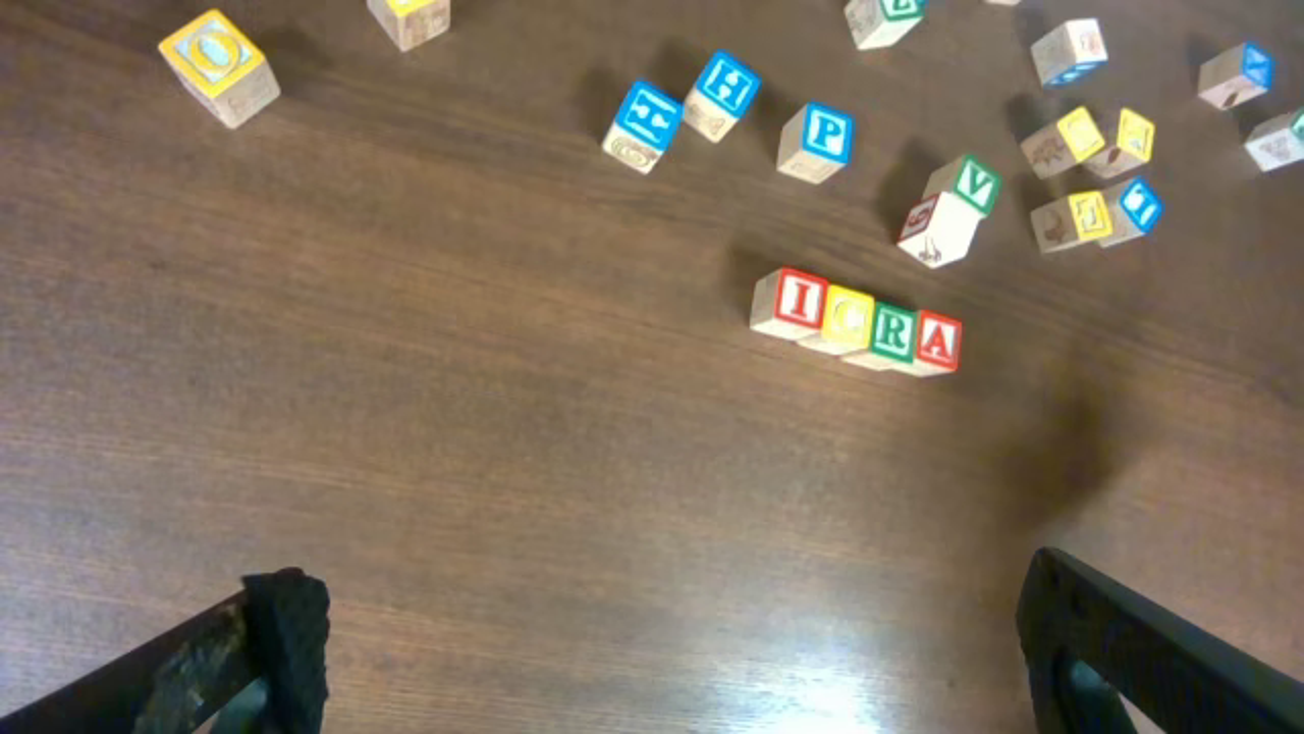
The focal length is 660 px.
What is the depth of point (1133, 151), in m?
0.449
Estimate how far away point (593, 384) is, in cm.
35.0
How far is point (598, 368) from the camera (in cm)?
35.2
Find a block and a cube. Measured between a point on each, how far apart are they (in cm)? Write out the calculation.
Block: pixel (214, 60), depth ≈ 28.6 cm
Cube: pixel (818, 141), depth ≈ 37.4 cm
Offset in the image plane ≈ 28.5 cm
Depth offset = 37.4 − 28.6 = 8.8 cm
Total distance = √(offset in the image plane² + depth offset²) = √(28.5² + 8.8²) = 29.8 cm
